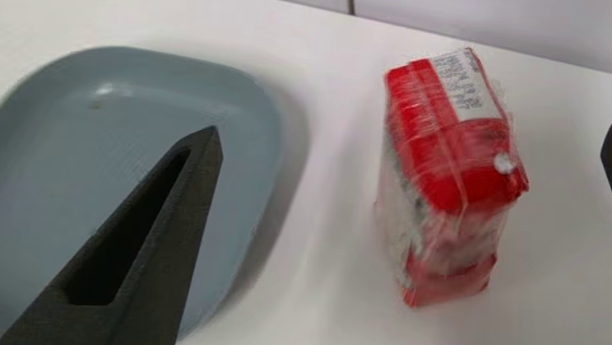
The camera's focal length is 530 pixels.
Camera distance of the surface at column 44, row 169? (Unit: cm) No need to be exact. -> 27 cm
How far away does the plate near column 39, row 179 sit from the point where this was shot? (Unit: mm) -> 269 mm
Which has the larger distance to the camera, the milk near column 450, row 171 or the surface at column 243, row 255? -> the surface at column 243, row 255
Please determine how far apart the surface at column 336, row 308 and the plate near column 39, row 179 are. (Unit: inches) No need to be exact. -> 6 in
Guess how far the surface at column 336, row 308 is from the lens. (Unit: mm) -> 217 mm
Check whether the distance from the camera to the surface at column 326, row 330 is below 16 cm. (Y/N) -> N
